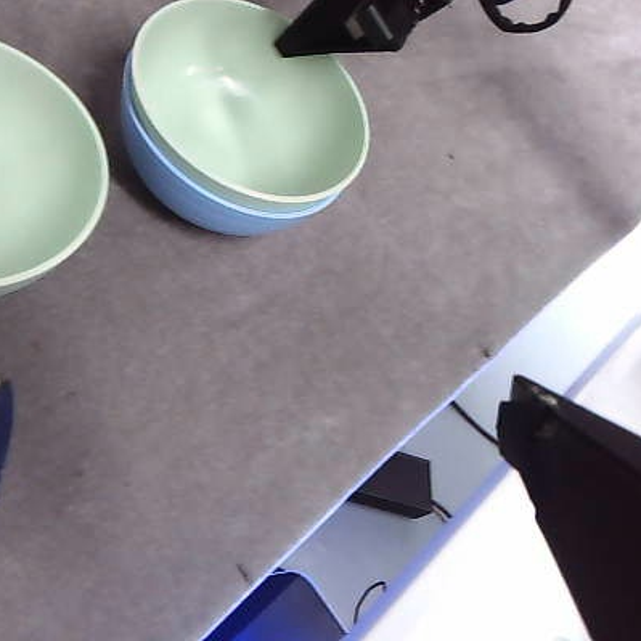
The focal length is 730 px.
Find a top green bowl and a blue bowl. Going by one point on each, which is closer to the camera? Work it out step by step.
Top green bowl: at (269, 126), depth ≈ 46.0 cm
Blue bowl: at (172, 187), depth ≈ 37.1 cm
Depths: 37.1 < 46.0
Closer to the camera: blue bowl
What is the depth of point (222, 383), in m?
0.378
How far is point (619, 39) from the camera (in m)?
0.792
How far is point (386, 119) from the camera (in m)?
0.548
